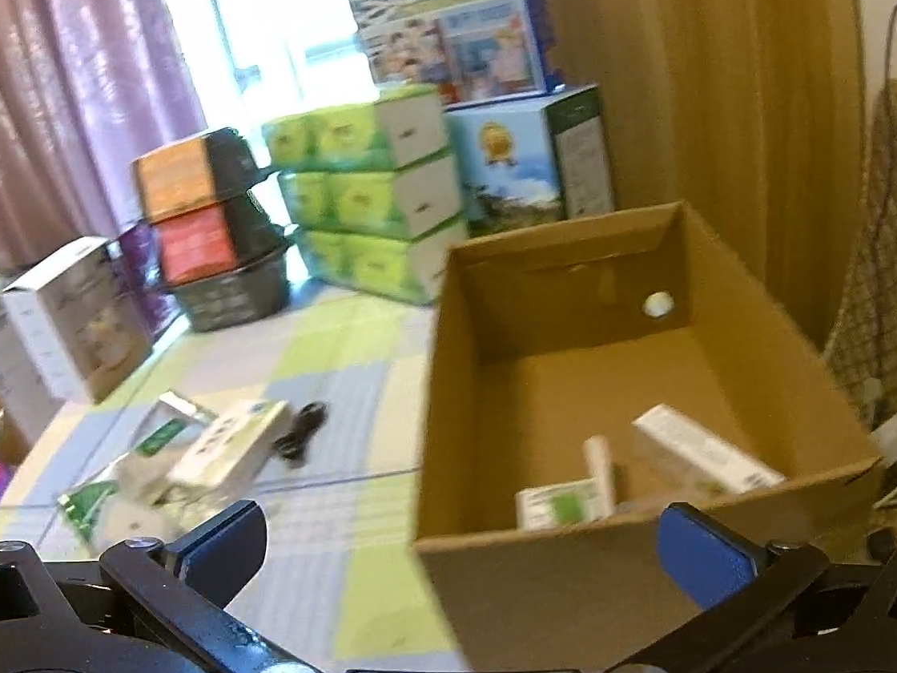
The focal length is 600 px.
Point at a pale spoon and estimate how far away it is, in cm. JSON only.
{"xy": [598, 466], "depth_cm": 39.2}
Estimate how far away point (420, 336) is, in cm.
66.7
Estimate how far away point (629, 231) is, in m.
0.50
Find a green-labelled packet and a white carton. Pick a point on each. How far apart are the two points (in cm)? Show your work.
Green-labelled packet: pixel (565, 506), depth ≈ 37.2 cm
White carton: pixel (705, 450), depth ≈ 37.2 cm
Offset across the image ≈ 10.1 cm
Depth offset = 37.2 − 37.2 = 0.0 cm
Distance = √(offset across the image² + depth offset²) = √(10.1² + 0.0²) = 10.1 cm
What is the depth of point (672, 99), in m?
0.75
